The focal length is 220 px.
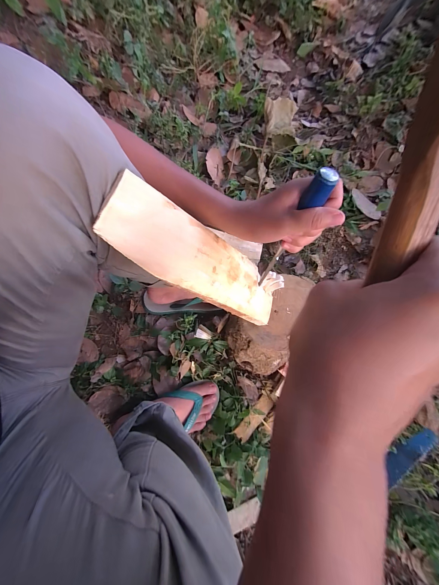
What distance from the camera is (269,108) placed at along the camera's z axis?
26.08 inches

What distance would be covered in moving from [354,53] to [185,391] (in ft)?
4.647

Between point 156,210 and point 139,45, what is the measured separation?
756 millimetres

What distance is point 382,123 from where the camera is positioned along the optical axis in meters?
0.786

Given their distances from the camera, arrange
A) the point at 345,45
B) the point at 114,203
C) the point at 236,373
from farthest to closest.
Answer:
the point at 345,45, the point at 236,373, the point at 114,203

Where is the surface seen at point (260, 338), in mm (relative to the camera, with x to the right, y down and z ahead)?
(86, 97, 472)

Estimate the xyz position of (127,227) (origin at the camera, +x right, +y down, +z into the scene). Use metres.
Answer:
(-0.091, -0.063, 0.219)

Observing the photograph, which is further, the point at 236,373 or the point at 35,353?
the point at 236,373

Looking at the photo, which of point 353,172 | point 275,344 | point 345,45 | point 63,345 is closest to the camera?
point 63,345

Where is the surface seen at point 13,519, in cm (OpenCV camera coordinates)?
(-17.9, 19.7, 19.4)

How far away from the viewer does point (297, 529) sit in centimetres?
8.3

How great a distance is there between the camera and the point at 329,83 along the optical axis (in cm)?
83.7

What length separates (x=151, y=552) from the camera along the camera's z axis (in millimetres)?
155

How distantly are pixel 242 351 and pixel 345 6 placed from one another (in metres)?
1.492

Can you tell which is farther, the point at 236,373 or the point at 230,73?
the point at 230,73

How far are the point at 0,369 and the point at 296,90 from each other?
1231mm

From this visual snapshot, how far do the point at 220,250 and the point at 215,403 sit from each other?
1.311 feet

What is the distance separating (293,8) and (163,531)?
1556 millimetres

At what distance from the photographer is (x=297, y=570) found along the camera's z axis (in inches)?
3.05

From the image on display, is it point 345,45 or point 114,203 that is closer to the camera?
point 114,203

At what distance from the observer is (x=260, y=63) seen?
926 millimetres

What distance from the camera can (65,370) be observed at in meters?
0.394

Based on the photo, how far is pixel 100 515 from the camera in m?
0.175
